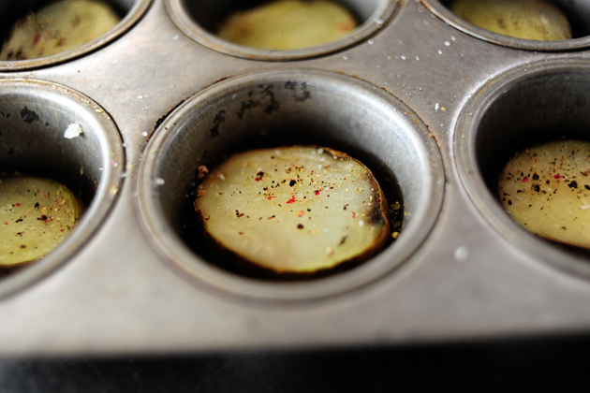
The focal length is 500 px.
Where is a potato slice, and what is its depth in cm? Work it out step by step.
Position in the image: (294, 209)
Edges: (197, 199), (388, 218)
Size in the image = √((388 − 197)² + (218 − 199)²) = 192 px
Real size ≈ 4.6 cm
Distance from the camera = focal length × real size / size in the image = 500 × 4.6 / 192 = 12.0 cm
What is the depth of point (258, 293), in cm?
9.7
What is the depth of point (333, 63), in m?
0.13
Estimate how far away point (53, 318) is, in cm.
9.7
